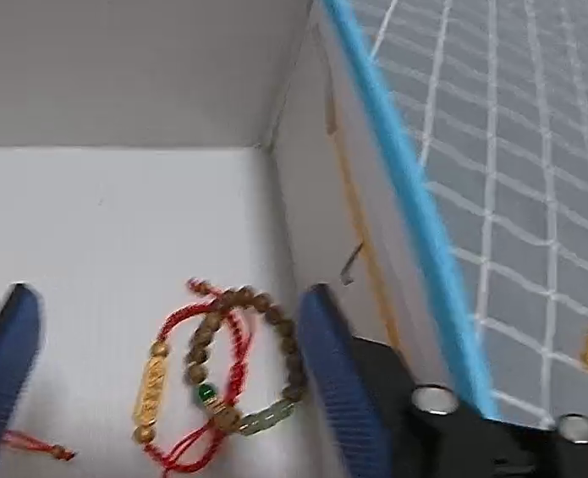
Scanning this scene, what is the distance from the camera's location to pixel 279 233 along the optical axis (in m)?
0.259

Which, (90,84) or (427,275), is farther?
(90,84)

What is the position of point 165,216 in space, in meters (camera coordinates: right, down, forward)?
(-0.062, -0.011, 0.248)

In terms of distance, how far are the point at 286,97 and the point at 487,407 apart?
0.604 ft

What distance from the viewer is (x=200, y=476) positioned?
0.626ft

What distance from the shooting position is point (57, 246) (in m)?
0.225

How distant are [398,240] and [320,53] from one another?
0.094 meters

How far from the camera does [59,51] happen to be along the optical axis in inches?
7.91

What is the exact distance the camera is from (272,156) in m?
0.280

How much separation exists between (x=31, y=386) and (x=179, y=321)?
70 millimetres

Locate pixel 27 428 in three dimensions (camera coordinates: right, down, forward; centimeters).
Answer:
(-10.2, 8.1, 18.1)

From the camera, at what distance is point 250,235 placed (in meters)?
0.254

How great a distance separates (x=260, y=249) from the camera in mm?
251

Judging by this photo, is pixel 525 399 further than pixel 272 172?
No

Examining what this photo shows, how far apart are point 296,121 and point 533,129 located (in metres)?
0.226

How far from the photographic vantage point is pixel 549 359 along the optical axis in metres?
0.254

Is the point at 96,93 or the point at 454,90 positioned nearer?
the point at 96,93

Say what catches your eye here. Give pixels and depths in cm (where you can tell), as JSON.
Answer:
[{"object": "bed", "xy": [586, 90], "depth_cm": 43.1}, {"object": "wooden bead bracelet", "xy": [248, 352]}]
